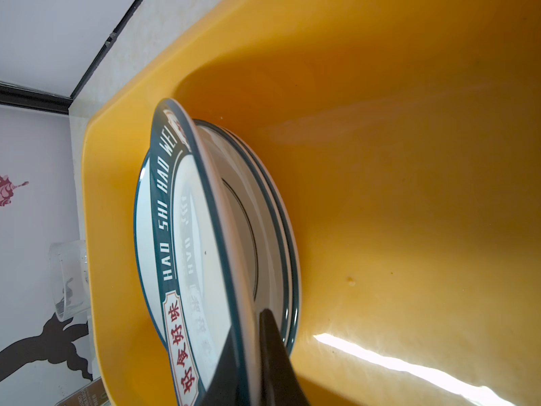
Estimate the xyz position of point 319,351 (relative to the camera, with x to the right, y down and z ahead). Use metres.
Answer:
(0.030, 0.089, 0.153)

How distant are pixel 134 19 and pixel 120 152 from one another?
18.5 centimetres

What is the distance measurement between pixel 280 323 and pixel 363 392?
0.212ft

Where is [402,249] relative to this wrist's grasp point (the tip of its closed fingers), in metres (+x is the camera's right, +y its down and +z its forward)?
(0.074, -0.025, 0.023)

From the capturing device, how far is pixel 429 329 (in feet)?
0.382

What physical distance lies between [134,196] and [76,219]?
44.7 centimetres

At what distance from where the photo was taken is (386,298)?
0.414 ft

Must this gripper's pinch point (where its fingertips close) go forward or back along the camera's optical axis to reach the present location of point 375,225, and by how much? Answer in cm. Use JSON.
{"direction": "forward", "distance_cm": 3.0}

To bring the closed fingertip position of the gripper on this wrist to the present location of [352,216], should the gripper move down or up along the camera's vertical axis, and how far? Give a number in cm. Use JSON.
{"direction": "up", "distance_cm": 4.0}

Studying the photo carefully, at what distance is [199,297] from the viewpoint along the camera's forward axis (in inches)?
6.16

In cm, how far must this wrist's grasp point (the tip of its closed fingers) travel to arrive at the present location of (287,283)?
3.8

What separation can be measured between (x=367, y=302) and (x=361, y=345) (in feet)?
0.081

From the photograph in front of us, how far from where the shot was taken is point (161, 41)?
0.790 feet

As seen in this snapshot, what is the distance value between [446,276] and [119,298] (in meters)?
0.282

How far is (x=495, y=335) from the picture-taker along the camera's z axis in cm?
10.3

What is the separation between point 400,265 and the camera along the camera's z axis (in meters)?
0.121

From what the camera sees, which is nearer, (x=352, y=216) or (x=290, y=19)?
(x=290, y=19)

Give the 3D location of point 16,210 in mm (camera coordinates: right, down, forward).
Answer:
(-558, 16, 457)

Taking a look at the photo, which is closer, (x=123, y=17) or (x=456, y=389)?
(x=456, y=389)

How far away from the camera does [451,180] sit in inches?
4.14

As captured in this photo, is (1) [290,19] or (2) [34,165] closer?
(1) [290,19]

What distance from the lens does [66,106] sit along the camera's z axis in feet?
1.686

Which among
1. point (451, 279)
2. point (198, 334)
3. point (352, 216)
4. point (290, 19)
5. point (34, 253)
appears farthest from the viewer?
point (34, 253)

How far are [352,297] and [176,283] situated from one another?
0.444 feet

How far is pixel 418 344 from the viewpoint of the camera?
12.0 centimetres

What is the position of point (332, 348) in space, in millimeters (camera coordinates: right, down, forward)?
(38, 84, 147)

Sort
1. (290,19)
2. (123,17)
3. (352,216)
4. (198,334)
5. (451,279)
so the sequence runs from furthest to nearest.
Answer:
1. (123,17)
2. (198,334)
3. (352,216)
4. (451,279)
5. (290,19)
